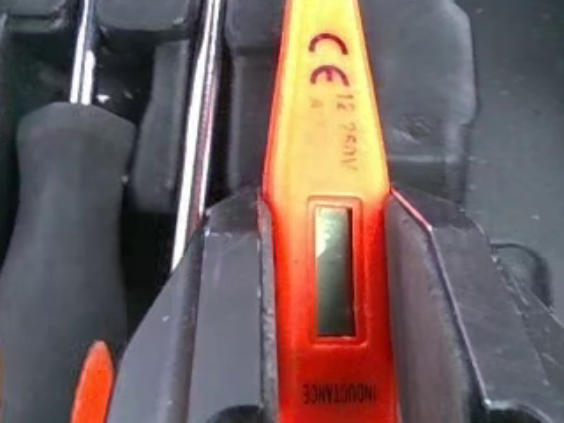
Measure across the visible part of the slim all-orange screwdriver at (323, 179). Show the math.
True size ≈ 1.7 cm
Edge pixels: (264, 181), (388, 177)
Size in pixels = √((388 − 264)² + (181 − 177)²) = 124 px
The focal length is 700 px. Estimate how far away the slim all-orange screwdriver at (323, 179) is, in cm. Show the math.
Depth = focal length × true size ÷ size in pixels = 700 × 1.7 ÷ 124 = 9.6 cm
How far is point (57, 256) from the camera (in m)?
0.106
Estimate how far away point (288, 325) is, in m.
0.088
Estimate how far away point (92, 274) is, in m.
0.106
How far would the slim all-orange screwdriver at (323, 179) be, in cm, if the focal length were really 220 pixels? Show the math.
Depth = focal length × true size ÷ size in pixels = 220 × 1.7 ÷ 124 = 3.0 cm
